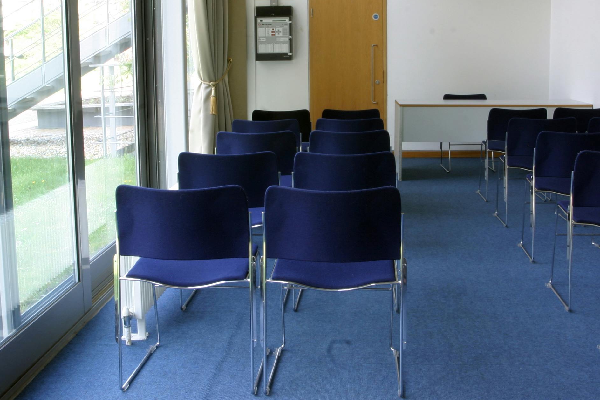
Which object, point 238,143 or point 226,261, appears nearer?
point 226,261

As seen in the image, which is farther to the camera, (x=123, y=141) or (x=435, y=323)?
(x=123, y=141)

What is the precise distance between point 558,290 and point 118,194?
93.6 inches

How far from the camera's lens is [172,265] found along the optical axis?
2.64 meters

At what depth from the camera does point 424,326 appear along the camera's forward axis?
3.09m

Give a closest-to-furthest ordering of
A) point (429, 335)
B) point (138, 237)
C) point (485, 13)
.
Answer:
point (138, 237) < point (429, 335) < point (485, 13)

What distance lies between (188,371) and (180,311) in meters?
0.65

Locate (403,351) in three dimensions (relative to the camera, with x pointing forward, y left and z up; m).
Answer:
(2.70, -0.42, -0.61)

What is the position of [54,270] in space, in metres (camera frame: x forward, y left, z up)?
(3.07, 1.12, -0.32)

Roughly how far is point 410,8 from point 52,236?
5.76m

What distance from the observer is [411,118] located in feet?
20.9

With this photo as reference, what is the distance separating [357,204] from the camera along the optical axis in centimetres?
226

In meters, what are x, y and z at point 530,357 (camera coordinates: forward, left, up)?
(2.74, -0.96, -0.65)

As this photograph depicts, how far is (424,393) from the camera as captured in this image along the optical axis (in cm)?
248

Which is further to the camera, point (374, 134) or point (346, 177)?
point (374, 134)

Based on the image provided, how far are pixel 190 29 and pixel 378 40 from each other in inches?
129

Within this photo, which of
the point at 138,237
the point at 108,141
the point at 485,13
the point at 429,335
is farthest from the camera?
the point at 485,13

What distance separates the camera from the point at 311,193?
2.27m

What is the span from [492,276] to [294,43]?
484 cm

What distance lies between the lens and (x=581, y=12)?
21.6 ft

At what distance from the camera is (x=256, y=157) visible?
3.17 meters

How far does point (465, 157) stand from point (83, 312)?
5.70 metres

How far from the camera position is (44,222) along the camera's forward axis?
2950 millimetres
